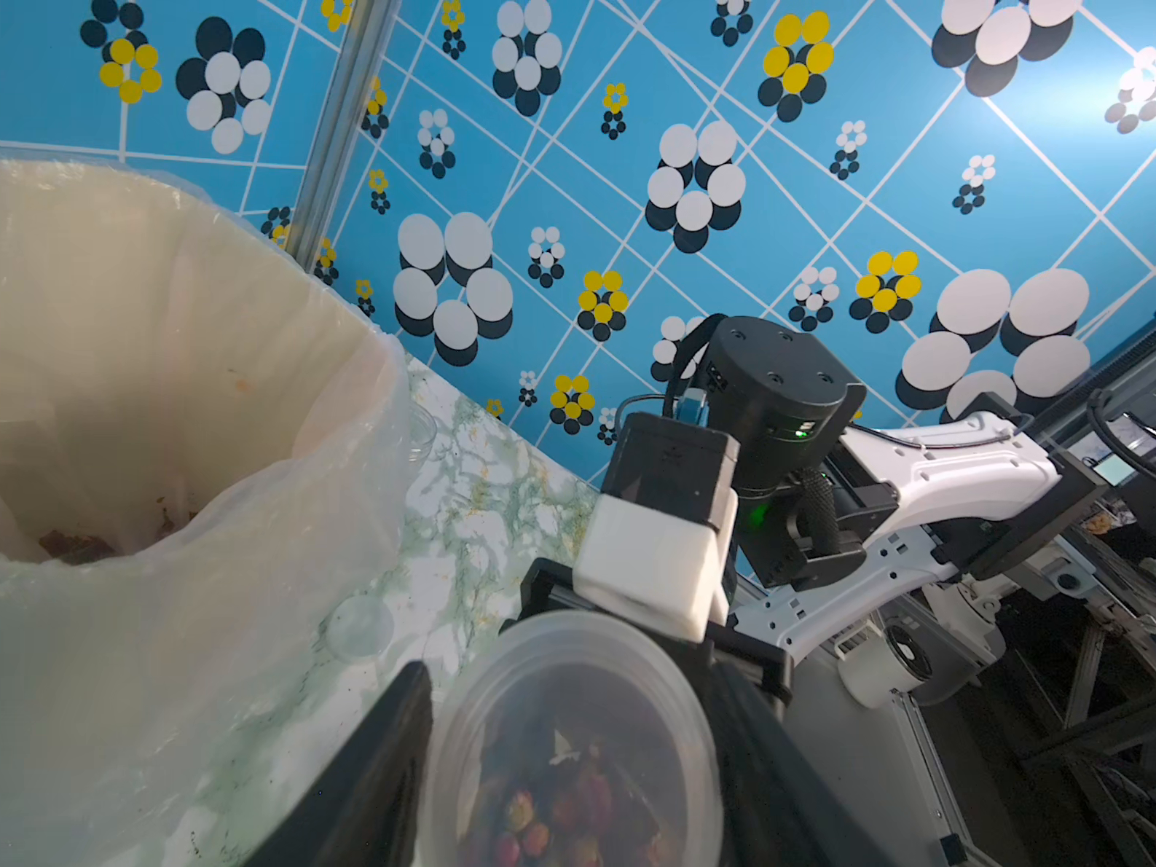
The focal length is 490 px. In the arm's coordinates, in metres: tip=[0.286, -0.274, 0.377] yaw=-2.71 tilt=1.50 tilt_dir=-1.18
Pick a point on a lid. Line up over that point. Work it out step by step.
Lid: at (572, 757)
Going straight down, the gripper lands at: (531, 717)
Error right in the picture ~ 0.010 m
Error up in the picture ~ -0.006 m
Picture right, in the arm's axes = (cos(yaw), sin(yaw)) = (cos(-2.71), sin(-2.71)) = (-0.908, -0.418)
Picture up, in the arm's axes = (-sin(yaw), cos(yaw)) = (0.418, -0.908)
Move = error right * picture right + error up * picture up = 0.010 * (-0.908, -0.418) + (-0.006) * (0.418, -0.908) = (-0.012, 0.001) m
Target = tip + move = (0.286, -0.274) + (-0.012, 0.001) = (0.274, -0.273) m
Distance to move = sqrt((-0.012)**2 + 0.001**2) = 0.012 m
Lined up already (within 0.02 m)? 0.012 < 0.02, so yes
